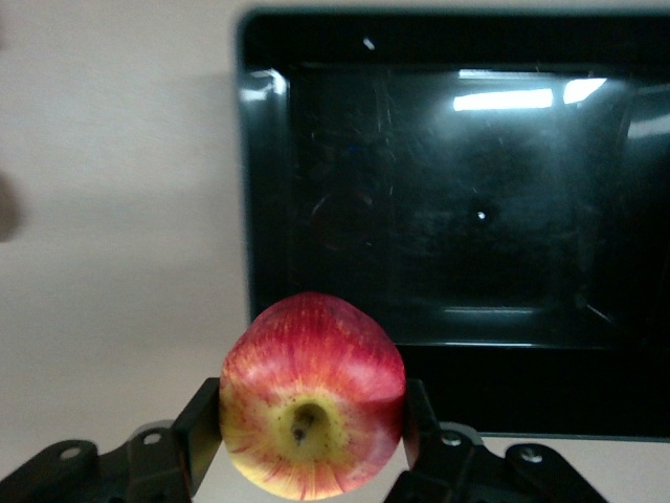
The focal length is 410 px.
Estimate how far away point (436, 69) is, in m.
0.288
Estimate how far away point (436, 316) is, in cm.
34.2
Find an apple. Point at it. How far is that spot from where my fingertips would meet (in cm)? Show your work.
Where the fingertips would meet: at (312, 409), depth ≈ 16.4 cm
Apple: at (312, 388), depth ≈ 13.1 cm
Ahead = object depth - fingertip depth = 13.1 - 16.4 = -3.3 cm
Right of the fingertips ≈ 0.2 cm
Down from the fingertips ≈ -2.0 cm
Distance = sqrt(ahead^2 + right^2 + down^2) = sqrt((-3.3)^2 + 0.2^2 + (-2.0)^2) = 3.9 cm
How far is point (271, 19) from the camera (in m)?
0.193
